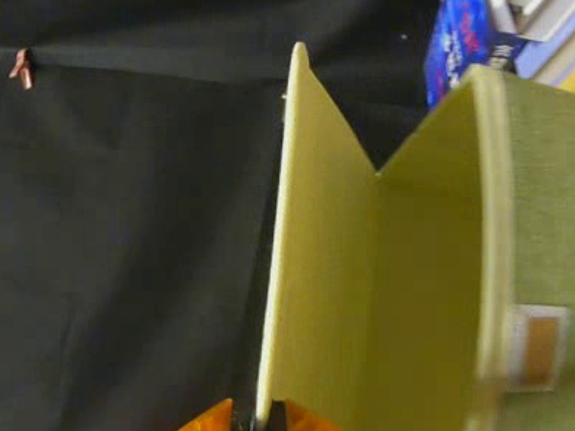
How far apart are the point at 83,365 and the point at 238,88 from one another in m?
0.879

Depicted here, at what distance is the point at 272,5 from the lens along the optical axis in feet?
3.140

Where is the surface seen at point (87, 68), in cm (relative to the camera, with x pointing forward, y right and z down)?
(120.2, -55.3, -46.8)

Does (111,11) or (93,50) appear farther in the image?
(93,50)

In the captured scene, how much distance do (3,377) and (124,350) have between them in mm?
369

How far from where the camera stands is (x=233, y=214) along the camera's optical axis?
1112 mm

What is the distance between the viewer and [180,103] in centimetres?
116.8

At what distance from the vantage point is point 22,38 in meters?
1.091

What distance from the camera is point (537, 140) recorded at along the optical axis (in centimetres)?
19.1

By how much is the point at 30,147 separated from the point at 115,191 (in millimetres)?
310

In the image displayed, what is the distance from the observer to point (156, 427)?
3.347 ft

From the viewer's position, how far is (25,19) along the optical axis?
99.7 cm

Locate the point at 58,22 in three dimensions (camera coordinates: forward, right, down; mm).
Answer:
(1015, -566, -550)

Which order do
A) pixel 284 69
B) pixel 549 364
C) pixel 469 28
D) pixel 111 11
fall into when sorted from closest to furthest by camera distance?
pixel 549 364 < pixel 469 28 < pixel 111 11 < pixel 284 69

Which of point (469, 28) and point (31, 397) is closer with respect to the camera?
point (469, 28)

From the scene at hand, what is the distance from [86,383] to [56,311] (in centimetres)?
21.8

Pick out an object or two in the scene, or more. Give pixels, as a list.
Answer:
- lid (313, 244)

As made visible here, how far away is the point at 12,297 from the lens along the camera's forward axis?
3.567 feet
